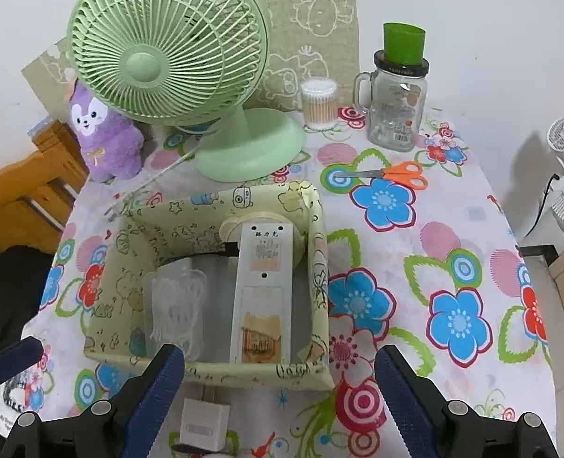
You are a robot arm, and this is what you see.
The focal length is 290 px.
The point at column 103, row 93 and the point at column 257, row 397: distance? (in centimeters) -> 36.8 cm
what depth is the point at column 257, row 397 at
(in centimeters) -> 23.3 cm
How much more remote from the camera is the point at column 101, row 246 than the point at column 316, row 237? (in centimeters) -> 16.8 cm
Estimate the distance between the camera and the point at column 68, row 363. (in centimeters) -> 27.3 cm
I'd like the distance from the camera to the point at column 103, row 93. (in centimeters) -> 26.0 cm
Tell me the distance between the point at column 279, row 250 and the point at column 68, row 363. (in centimeters) -> 32.6 cm
Compute the depth of the point at column 279, row 250 in camera coordinates. (in centimeters) -> 23.2 cm
